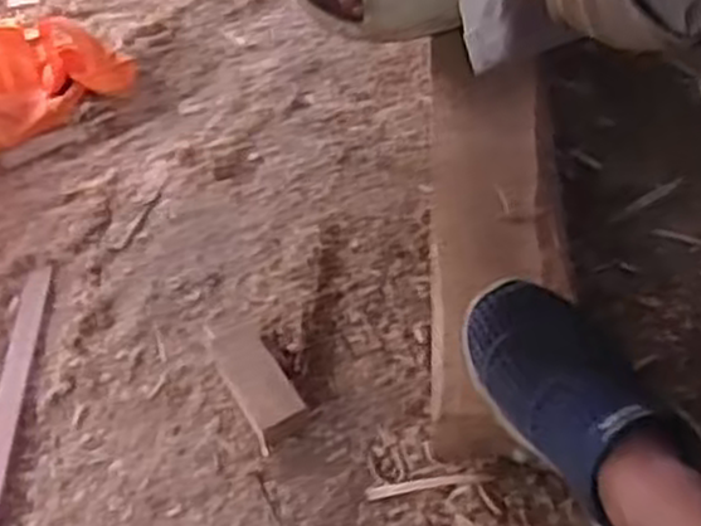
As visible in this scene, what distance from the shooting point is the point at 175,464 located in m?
0.819

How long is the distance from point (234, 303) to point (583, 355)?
34.4cm

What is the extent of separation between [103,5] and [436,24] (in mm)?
505

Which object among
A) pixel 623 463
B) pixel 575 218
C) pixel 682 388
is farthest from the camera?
pixel 575 218

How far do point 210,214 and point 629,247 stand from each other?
1.350 ft

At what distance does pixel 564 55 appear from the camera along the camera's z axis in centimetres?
117.0

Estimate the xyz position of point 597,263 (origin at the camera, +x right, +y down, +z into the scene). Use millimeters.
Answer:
(232, 1, 932)

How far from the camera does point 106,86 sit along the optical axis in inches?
45.43

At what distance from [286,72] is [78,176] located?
0.849ft

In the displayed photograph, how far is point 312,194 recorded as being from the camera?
1.004m

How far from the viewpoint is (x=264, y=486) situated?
796 mm

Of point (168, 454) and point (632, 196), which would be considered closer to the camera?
point (168, 454)

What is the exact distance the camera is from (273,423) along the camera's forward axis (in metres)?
0.811

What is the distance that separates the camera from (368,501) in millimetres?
777

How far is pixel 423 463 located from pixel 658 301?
0.272 m

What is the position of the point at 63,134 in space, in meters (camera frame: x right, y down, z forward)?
(-0.318, -0.143, 1.117)

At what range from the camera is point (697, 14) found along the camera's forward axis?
0.579m

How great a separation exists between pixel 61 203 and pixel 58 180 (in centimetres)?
4.1

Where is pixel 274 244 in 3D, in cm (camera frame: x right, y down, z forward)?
(-7.3, -1.8, 96.1)

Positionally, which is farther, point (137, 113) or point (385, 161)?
point (137, 113)

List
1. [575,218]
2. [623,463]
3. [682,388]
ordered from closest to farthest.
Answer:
[623,463] → [682,388] → [575,218]

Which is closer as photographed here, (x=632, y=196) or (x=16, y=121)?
(x=632, y=196)

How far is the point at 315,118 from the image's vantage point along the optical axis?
1068mm
